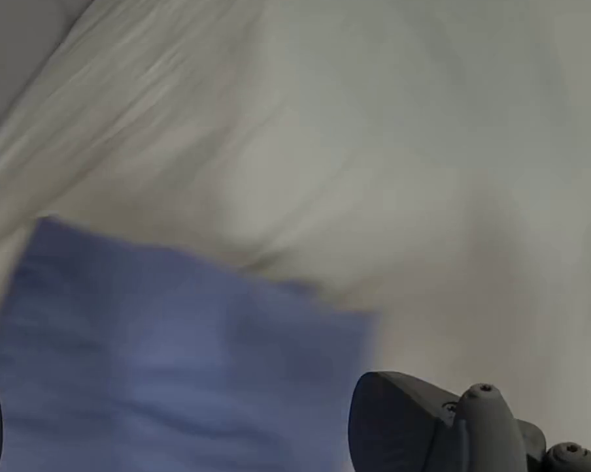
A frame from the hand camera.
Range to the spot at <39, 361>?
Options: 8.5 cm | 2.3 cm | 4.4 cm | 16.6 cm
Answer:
16.6 cm
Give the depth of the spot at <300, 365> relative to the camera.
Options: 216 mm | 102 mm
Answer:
216 mm
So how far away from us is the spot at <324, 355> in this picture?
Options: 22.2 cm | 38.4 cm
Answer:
22.2 cm
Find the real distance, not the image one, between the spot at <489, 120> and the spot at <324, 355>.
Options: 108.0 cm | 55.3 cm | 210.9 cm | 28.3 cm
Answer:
28.3 cm
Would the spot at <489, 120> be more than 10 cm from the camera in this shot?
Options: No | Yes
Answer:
Yes
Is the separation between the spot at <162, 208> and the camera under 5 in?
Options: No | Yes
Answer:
No
